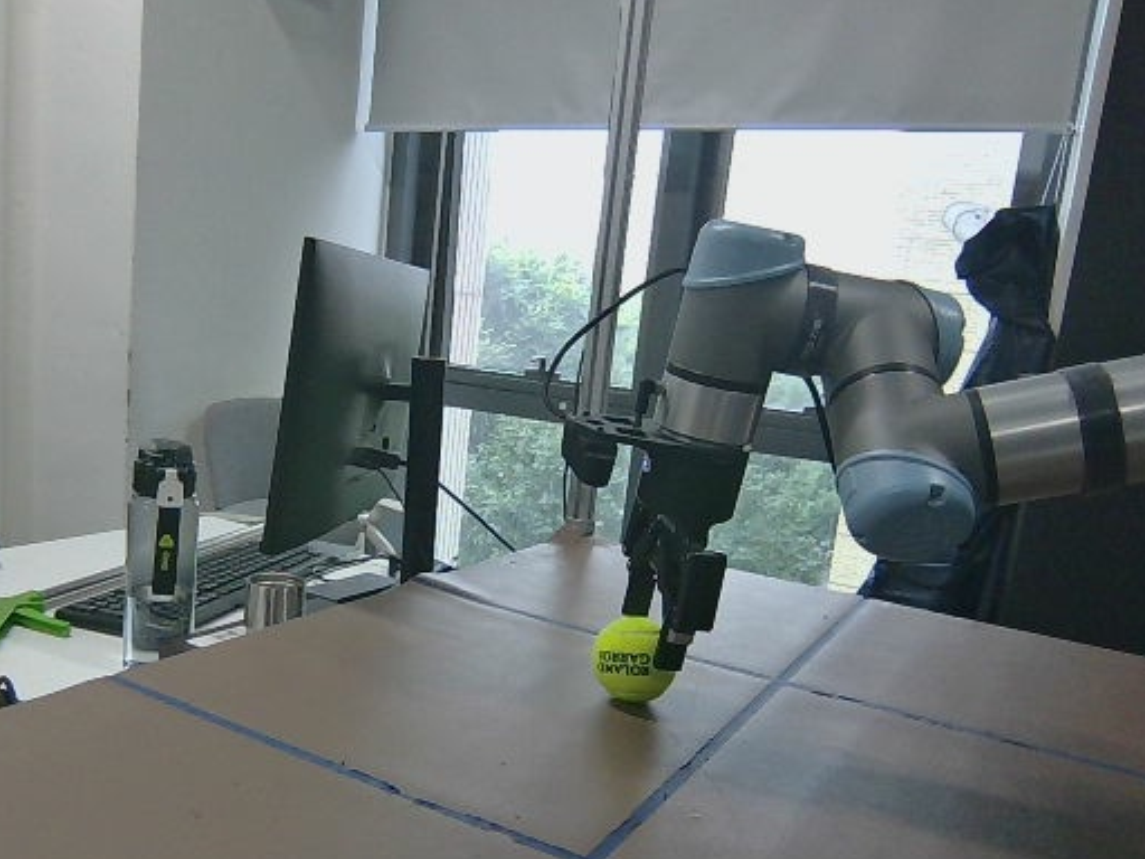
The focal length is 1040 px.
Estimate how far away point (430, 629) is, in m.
0.963
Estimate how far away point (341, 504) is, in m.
1.210
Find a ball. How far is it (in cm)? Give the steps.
Position in the image: (622, 658)
Edges: (617, 621), (642, 700)
Size in pixels = sqrt((642 - 617)**2 + (700 - 621)**2) = 83 px
Physical size ~ 6.4 cm
Depth = focal length * physical size / size in pixels = 1040 * 6.4 / 83 = 80.2 cm
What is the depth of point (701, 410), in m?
0.737
